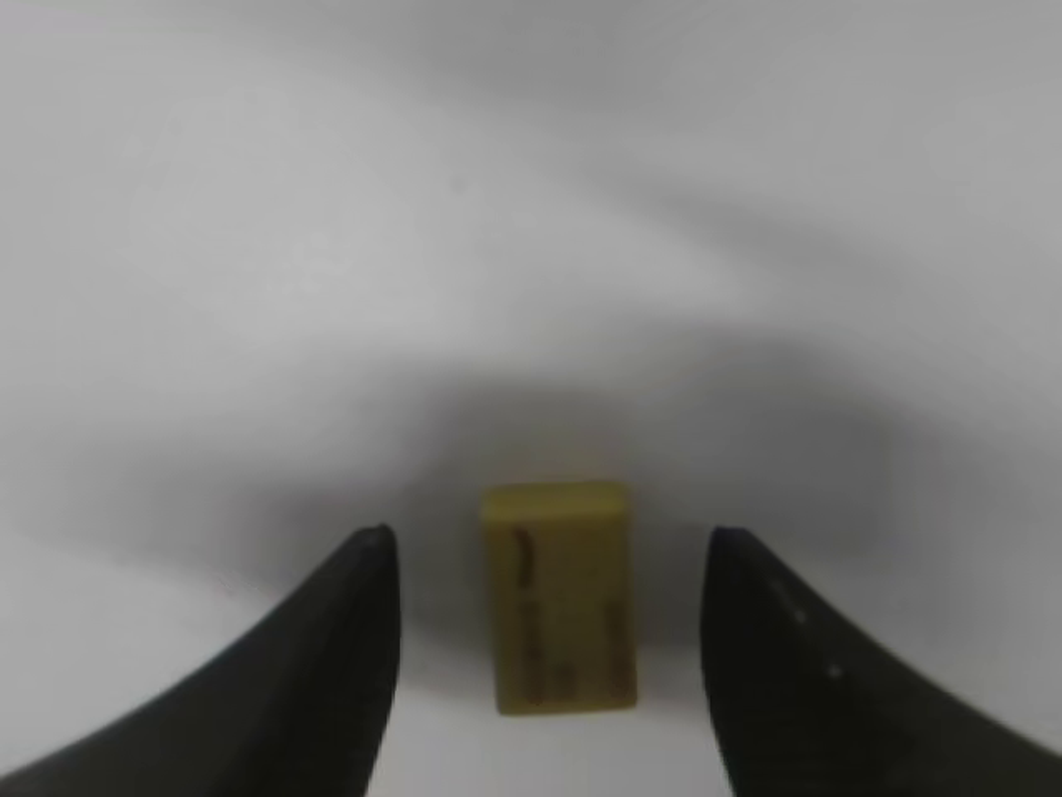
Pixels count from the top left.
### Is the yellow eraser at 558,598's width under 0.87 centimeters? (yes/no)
no

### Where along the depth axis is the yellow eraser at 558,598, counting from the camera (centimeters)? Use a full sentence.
In camera coordinates, the yellow eraser at 558,598 has a depth of 11.7 centimeters.

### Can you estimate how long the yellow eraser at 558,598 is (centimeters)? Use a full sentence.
The object referred to as the yellow eraser at 558,598 is roughly 3.3 centimeters long.

